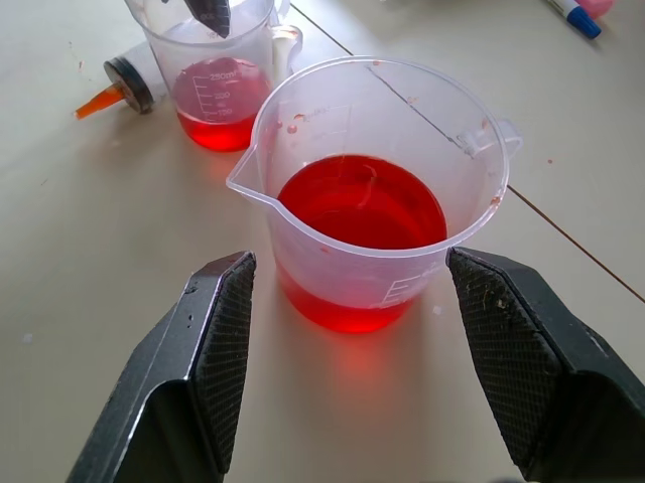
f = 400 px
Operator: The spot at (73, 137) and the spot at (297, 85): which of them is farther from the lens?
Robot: spot at (73, 137)
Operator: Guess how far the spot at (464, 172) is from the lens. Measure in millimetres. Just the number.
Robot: 172
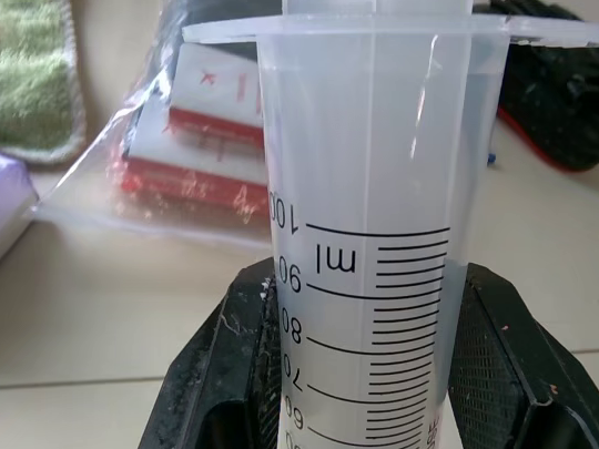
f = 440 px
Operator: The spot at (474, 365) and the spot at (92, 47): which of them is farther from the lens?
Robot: spot at (92, 47)
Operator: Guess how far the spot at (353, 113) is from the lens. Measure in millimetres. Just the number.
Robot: 61
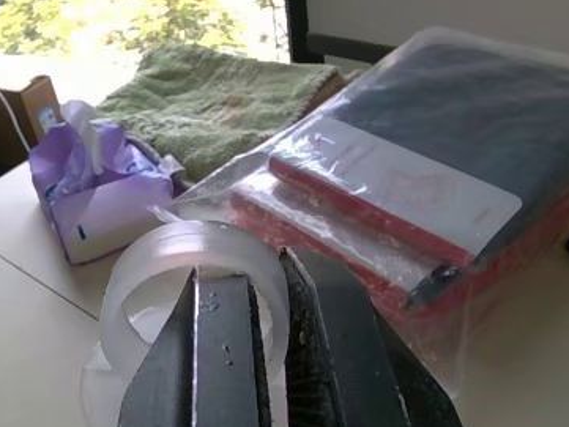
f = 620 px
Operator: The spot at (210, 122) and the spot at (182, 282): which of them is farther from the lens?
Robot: spot at (210, 122)
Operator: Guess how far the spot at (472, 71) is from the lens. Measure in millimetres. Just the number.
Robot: 499
